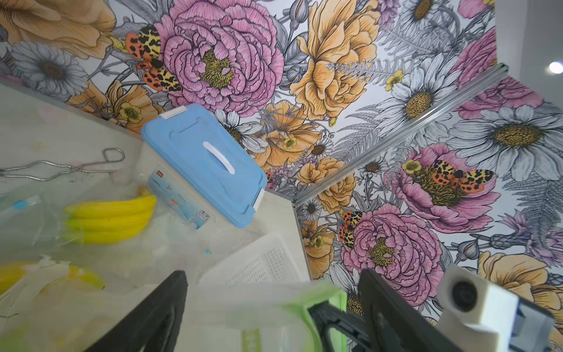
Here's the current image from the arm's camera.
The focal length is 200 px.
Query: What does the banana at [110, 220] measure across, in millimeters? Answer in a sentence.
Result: The real width of the banana at [110, 220] is roughly 94 millimeters.
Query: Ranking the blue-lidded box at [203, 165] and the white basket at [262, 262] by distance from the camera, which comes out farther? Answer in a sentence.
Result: Of the pair the blue-lidded box at [203, 165] and the white basket at [262, 262], the one farther out is the white basket.
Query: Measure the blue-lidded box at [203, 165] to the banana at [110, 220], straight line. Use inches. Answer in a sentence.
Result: Going straight from the blue-lidded box at [203, 165] to the banana at [110, 220] covers 8 inches.
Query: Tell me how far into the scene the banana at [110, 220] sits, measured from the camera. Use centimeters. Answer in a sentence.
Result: Along the camera's viewing axis, the banana at [110, 220] is 40 centimeters out.
